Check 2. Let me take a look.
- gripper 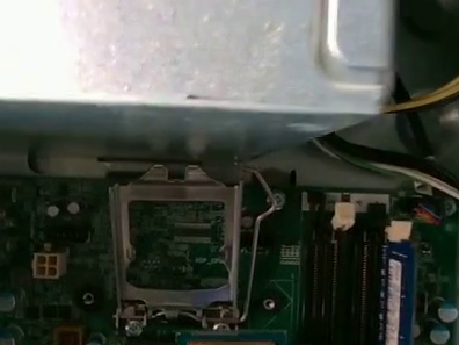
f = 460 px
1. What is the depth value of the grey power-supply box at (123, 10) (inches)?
2.0
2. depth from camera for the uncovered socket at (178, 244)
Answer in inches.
7.5
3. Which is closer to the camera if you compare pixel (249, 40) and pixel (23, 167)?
pixel (249, 40)
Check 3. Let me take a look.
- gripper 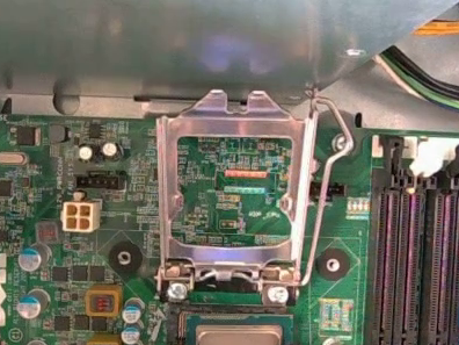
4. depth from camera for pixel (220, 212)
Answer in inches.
6.5
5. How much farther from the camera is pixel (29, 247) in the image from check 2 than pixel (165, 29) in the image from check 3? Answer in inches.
3.9
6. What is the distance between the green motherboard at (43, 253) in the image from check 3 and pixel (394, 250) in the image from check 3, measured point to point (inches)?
4.9
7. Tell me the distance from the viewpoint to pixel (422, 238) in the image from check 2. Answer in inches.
7.8
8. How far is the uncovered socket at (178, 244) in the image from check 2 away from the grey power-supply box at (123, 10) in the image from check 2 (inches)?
5.8
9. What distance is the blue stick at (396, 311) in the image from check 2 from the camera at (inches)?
6.8
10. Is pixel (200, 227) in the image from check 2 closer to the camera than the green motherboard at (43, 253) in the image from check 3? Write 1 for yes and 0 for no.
0
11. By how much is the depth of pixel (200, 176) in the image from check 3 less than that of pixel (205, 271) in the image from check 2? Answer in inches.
1.0
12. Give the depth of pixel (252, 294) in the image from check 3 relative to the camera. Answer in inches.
6.5
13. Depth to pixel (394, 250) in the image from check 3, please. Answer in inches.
6.5
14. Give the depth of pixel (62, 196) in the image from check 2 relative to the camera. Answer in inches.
7.3
